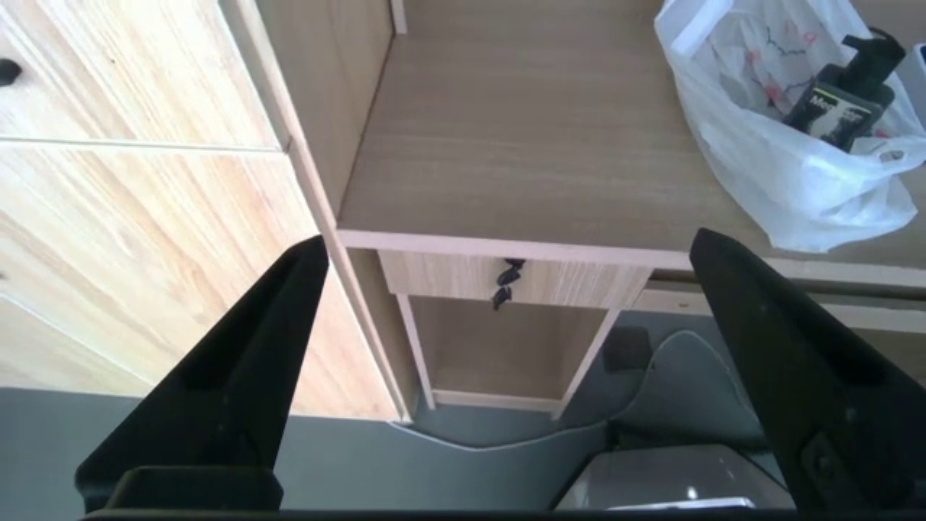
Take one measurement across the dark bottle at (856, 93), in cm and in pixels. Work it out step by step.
True span ~ 6.2 cm
Endpoints: (823, 69), (882, 113)
Span in pixels = sqrt((882 - 823)**2 + (113 - 69)**2) = 74 px
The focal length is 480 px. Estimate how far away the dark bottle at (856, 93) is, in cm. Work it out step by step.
Depth = focal length * true span / span in pixels = 480 * 6.2 / 74 = 40.2 cm
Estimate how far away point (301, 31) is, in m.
0.349
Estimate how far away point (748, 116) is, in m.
0.415
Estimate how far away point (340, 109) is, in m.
0.450
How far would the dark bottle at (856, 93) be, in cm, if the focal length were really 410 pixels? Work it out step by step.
Depth = focal length * true span / span in pixels = 410 * 6.2 / 74 = 34.4 cm
